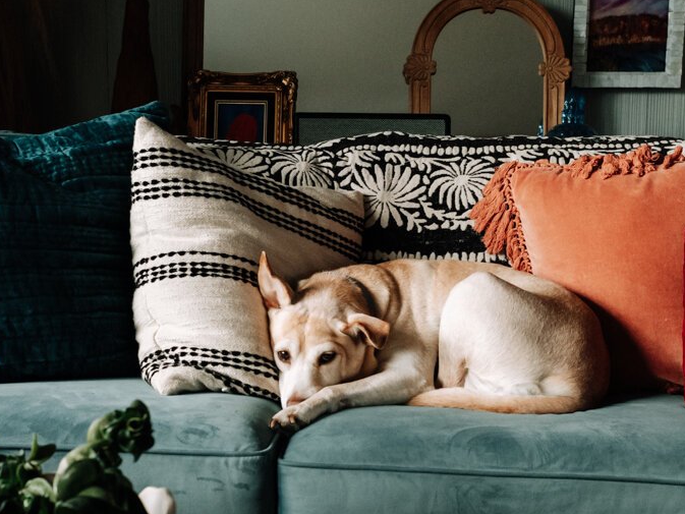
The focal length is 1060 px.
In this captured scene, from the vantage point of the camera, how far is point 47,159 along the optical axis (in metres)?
2.03

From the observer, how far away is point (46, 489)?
79 centimetres

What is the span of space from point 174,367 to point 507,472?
61 cm

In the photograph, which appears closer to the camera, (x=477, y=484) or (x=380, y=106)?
(x=477, y=484)

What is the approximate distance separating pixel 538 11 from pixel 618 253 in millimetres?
2084

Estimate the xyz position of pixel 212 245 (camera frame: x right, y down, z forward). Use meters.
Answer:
(-0.24, -0.02, 1.94)

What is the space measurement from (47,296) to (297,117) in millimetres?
2032

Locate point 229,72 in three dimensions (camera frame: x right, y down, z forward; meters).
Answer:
(-0.41, -0.65, 3.88)

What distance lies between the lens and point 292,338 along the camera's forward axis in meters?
1.85

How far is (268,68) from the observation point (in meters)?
3.89

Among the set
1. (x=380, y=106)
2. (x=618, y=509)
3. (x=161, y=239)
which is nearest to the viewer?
(x=618, y=509)

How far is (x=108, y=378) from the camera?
1.96m

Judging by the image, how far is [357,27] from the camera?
3.90m

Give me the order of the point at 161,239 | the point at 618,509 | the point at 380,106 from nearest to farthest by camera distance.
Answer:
the point at 618,509, the point at 161,239, the point at 380,106

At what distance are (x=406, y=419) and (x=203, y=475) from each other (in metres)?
0.34

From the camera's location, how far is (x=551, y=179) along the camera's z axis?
2.08 m

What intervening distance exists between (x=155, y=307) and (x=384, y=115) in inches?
81.0

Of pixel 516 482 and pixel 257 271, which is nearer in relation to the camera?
pixel 516 482

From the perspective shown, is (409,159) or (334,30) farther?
(334,30)

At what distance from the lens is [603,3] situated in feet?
13.0

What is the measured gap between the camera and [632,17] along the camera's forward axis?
3977 millimetres

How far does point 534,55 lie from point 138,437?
3316 millimetres

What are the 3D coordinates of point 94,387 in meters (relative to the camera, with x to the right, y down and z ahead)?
(-0.43, 0.22, 1.80)
